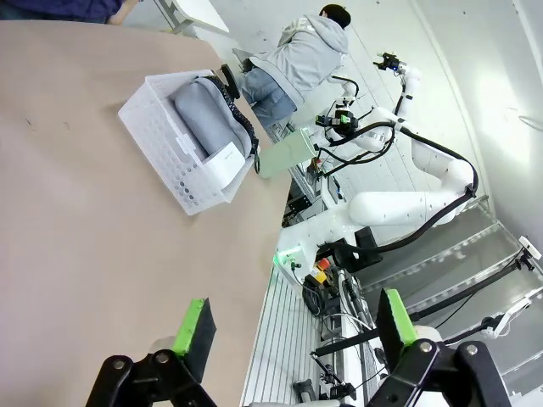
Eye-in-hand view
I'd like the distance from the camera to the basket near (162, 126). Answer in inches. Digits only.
15.4
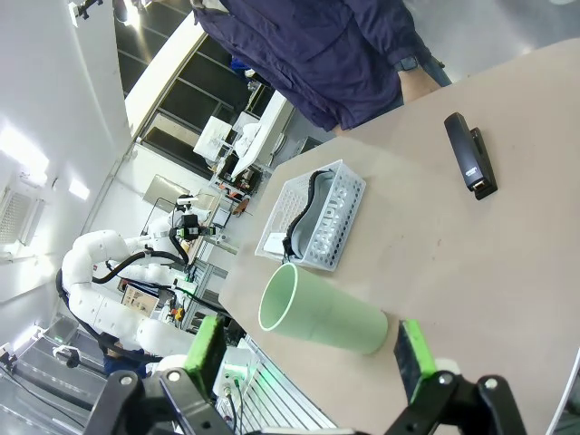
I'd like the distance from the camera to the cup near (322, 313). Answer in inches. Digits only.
14.5
